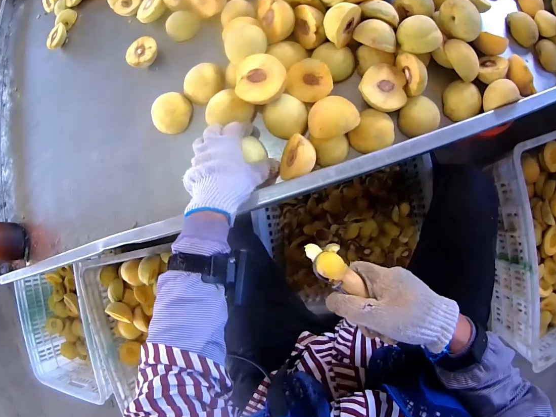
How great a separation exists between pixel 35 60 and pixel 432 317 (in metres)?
1.015

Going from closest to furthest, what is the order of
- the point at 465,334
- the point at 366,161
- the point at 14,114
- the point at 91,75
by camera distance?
the point at 465,334
the point at 366,161
the point at 91,75
the point at 14,114

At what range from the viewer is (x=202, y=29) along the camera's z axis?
0.506 m

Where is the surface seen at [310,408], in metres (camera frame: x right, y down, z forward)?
(0.050, 0.251, 0.332)

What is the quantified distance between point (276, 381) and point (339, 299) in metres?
0.180

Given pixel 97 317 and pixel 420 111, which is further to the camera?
pixel 97 317

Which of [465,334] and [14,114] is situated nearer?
[465,334]

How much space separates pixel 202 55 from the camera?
0.519 m

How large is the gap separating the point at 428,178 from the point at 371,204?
174 mm

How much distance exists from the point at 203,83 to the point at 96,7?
1.473ft

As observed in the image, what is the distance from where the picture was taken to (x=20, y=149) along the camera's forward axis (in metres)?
0.582

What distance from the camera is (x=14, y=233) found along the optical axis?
1.777 ft

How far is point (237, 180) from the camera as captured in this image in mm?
374

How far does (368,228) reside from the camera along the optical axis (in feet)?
2.219

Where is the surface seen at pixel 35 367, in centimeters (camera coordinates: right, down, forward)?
(-79.2, 57.4, 71.8)

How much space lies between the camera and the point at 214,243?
32.1 cm

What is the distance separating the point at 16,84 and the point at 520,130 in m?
1.443

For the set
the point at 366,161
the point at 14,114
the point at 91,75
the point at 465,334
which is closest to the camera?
the point at 465,334

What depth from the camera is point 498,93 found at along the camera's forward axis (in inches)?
13.23

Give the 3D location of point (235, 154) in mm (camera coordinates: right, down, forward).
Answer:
(-55, -70, 395)

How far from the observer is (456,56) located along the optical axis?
1.157 feet

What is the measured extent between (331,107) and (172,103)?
24.9cm
